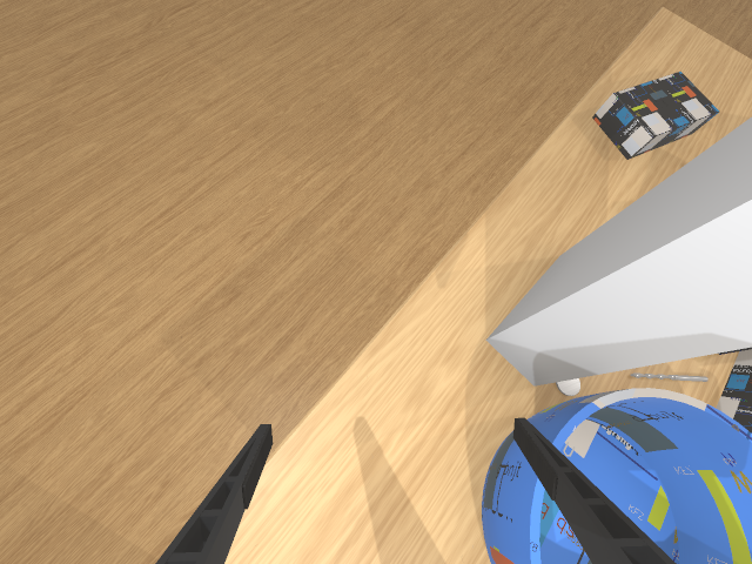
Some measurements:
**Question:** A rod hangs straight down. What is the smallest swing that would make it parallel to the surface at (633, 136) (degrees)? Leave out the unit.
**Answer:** 0

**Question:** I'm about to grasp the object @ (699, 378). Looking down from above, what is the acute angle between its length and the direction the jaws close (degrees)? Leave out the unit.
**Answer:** 3

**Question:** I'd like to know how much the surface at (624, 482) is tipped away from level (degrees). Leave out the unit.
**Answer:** 0

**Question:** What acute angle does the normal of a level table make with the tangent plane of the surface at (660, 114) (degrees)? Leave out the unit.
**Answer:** 90

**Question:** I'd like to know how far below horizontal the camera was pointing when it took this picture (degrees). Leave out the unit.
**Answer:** 68

